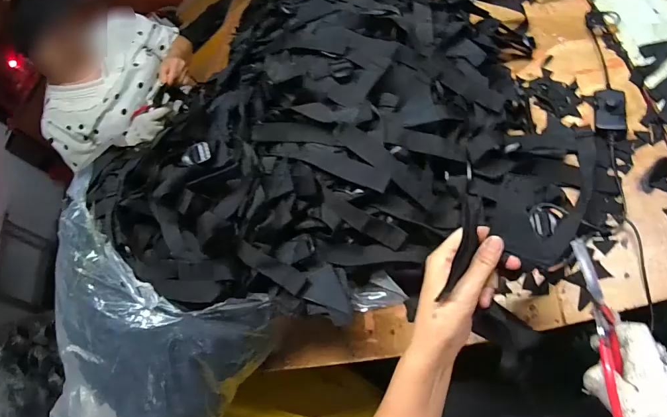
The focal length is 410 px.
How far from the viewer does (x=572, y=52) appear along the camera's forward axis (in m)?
0.549

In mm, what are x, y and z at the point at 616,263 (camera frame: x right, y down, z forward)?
(337, 63, 403)

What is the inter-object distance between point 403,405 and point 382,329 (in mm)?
212

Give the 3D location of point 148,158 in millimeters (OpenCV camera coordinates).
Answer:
(-268, -73, 540)

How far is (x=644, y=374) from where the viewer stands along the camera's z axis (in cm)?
26.5

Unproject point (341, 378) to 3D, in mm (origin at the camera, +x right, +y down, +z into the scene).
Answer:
(10, 473, 1079)

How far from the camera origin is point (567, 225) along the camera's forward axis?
428 mm

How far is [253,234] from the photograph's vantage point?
0.480m

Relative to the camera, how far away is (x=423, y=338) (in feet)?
1.116

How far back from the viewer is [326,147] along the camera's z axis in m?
0.513

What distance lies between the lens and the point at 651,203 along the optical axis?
1.315 ft

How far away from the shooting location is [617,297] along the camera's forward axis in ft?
1.268

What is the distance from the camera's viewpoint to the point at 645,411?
9.72 inches
